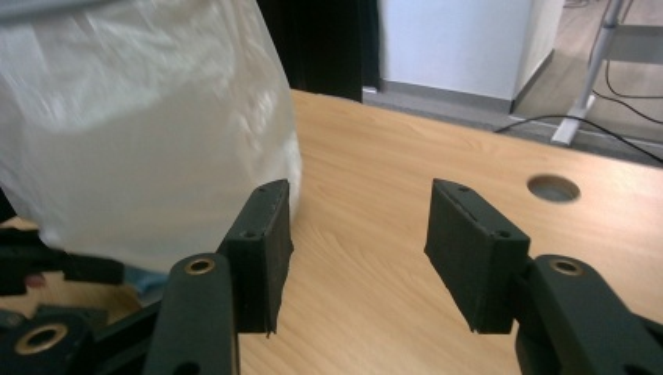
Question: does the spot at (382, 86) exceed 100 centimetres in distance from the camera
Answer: yes

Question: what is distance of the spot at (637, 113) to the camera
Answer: 152.5 centimetres

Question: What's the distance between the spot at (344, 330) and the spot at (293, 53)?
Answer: 156.2 centimetres

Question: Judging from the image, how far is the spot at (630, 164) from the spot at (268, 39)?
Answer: 41.1 centimetres

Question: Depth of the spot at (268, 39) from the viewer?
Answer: 29.6 centimetres

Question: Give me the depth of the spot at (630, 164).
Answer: 37.6 centimetres

